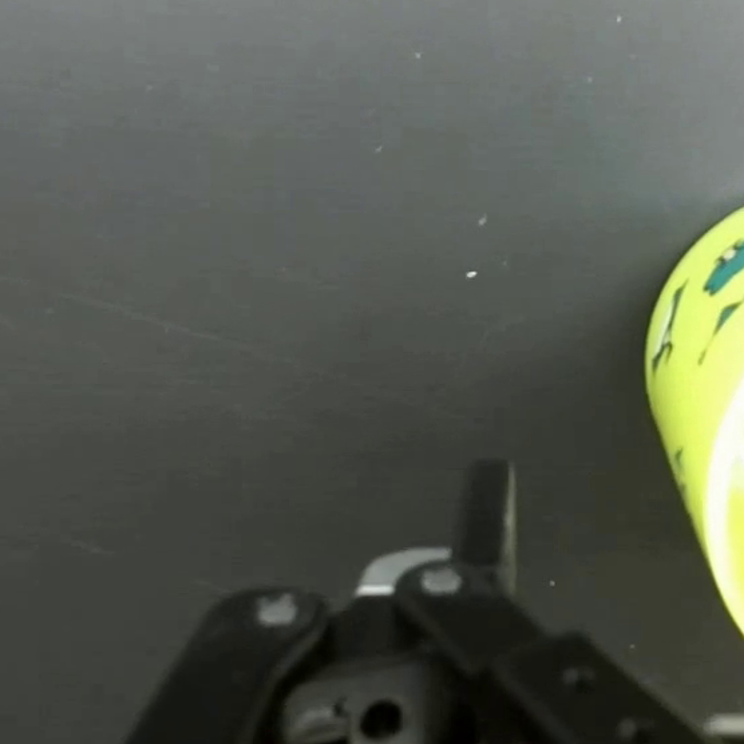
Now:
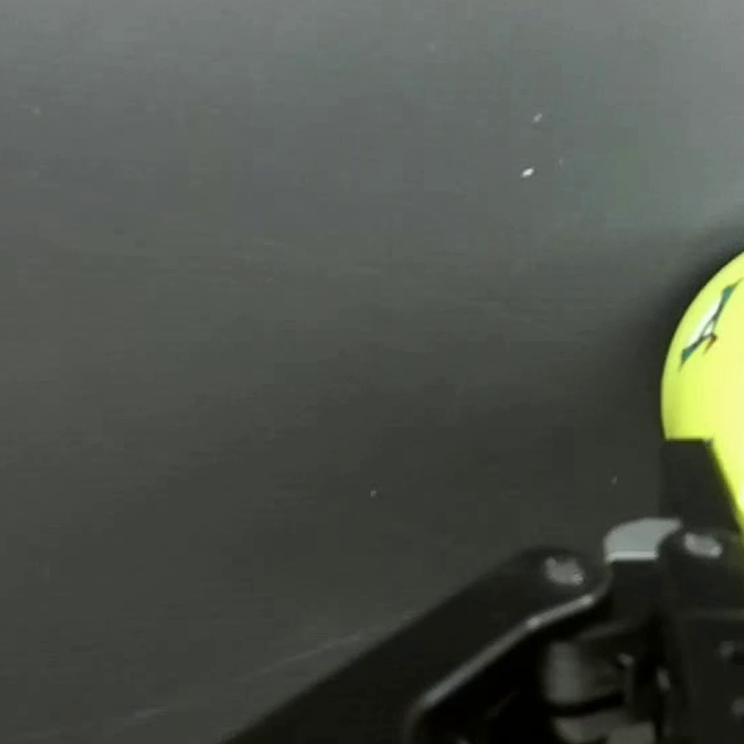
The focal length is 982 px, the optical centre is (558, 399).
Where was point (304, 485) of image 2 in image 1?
[235, 582]
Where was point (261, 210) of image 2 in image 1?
[198, 309]
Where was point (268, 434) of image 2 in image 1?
[199, 530]
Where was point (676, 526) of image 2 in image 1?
on the gripper
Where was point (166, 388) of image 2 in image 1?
[96, 482]
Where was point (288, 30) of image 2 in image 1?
[229, 133]
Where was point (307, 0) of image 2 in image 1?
[249, 105]
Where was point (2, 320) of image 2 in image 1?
out of view
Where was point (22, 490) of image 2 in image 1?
out of view
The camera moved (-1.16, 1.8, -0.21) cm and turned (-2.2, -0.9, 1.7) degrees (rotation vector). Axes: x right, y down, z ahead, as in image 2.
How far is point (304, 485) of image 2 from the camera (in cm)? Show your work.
In image 1: (235, 582)
Lens distortion: small
Without the rotation = (235, 582) rotated by (2.2, 0.9, -1.7) degrees = (259, 552)
Disparity in y = 552 - 485 = 67 px
Pixels from centre = 552 - 399 = 153 px
Depth = (focal length * move down - pixels from centre * move ahead) / disparity = (982 * 1.8 - 153 * (-0.21)) / 67 = (1767.6 - (-32.13)) / 67 = 1799.73 / 67 = 26.9 cm
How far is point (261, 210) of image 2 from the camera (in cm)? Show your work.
In image 1: (198, 309)
Lens distortion: small
Without the rotation = (198, 309) rotated by (2.2, 0.9, -1.7) degrees = (211, 282)
Disparity in y = 282 - 210 = 72 px
Pixels from centre = 282 - 399 = -117 px
Depth = (focal length * move down - pixels from centre * move ahead) / disparity = (982 * 1.8 - (-117) * (-0.21)) / 72 = (1767.6 - 24.57) / 72 = 1743.03 / 72 = 24.2 cm
